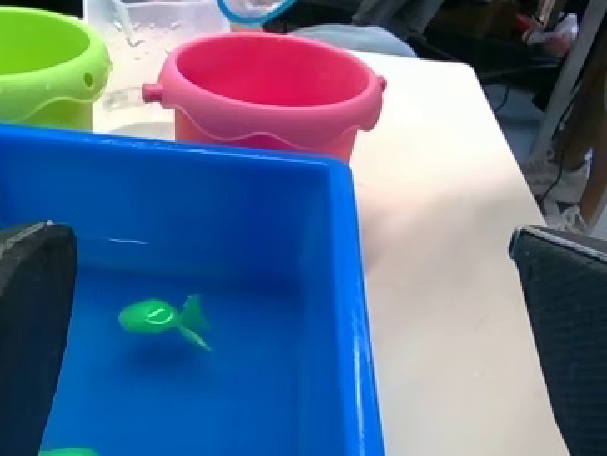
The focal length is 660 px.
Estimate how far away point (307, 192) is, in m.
0.285
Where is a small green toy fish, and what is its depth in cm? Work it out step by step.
Location: (150, 314)
Endpoints: (128, 305), (208, 324)
Span in pixels = sqrt((208 - 128)^2 + (324 - 305)^2) = 82 px
Physical span: about 3.5 cm
Depth = focal length * physical span / span in pixels = 660 * 3.5 / 82 = 28.2 cm
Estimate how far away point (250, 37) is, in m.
0.369
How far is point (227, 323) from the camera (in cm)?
28.8
